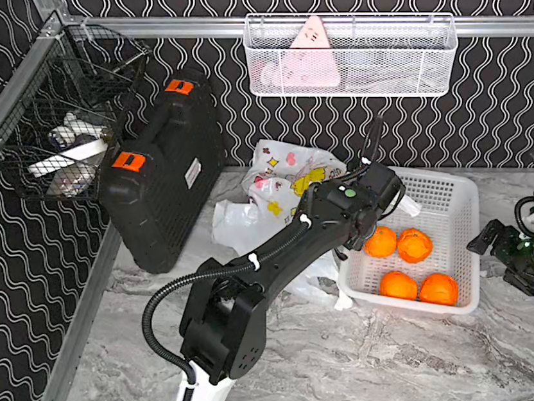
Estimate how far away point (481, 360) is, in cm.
92.0
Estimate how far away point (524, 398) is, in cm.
87.1
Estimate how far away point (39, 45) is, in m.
0.89
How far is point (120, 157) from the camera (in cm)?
86.1
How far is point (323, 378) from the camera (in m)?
0.90
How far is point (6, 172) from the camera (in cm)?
74.8
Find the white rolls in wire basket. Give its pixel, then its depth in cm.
(79, 145), 76.8 cm
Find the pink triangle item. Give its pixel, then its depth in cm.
(310, 62), 88.0 cm
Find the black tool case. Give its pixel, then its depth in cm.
(156, 190), 89.8 cm
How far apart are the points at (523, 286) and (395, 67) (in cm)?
49.0
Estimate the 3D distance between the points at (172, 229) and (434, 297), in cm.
54.9
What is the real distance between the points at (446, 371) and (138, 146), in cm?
71.5
